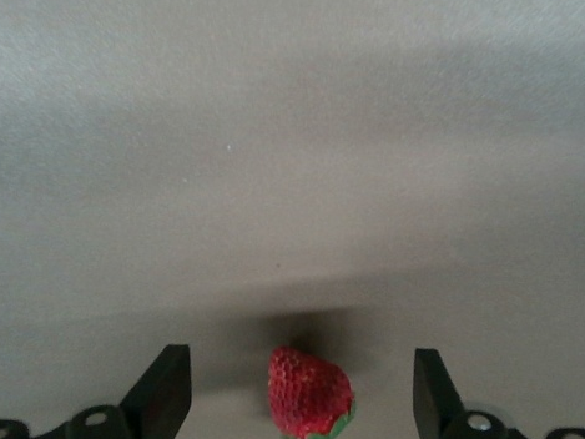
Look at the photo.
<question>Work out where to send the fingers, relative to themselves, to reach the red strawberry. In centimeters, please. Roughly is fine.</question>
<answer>Right by 0 cm; down by 1 cm; forward by 0 cm</answer>
